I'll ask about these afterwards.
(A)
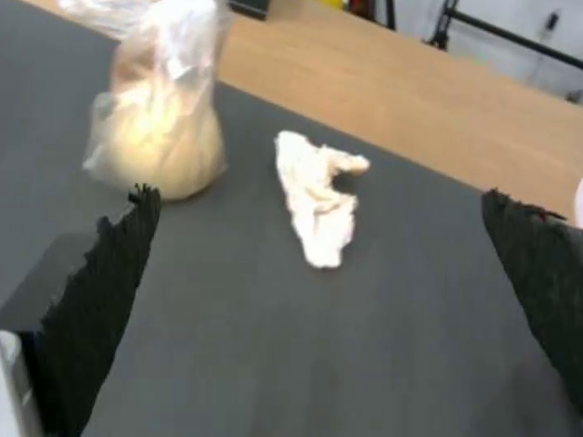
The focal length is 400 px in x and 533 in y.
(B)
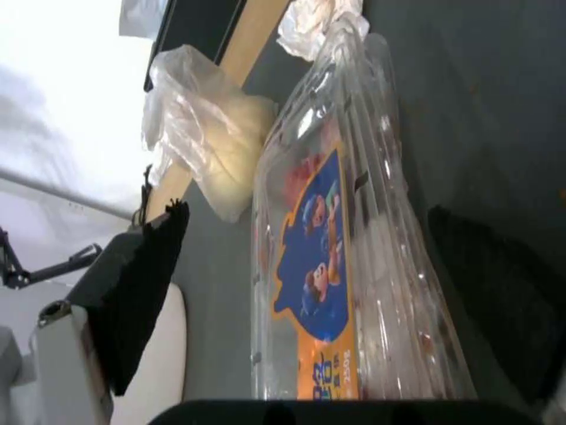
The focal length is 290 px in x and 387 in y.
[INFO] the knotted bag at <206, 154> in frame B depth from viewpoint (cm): 21.8
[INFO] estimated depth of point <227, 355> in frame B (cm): 24.4
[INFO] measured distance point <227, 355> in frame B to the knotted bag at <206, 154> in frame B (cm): 12.6
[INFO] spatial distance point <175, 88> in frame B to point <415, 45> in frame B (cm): 15.7
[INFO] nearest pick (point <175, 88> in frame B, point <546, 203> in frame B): point <546, 203> in frame B
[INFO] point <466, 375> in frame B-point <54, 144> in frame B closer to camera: point <466, 375> in frame B
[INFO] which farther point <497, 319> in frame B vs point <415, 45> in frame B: point <415, 45> in frame B
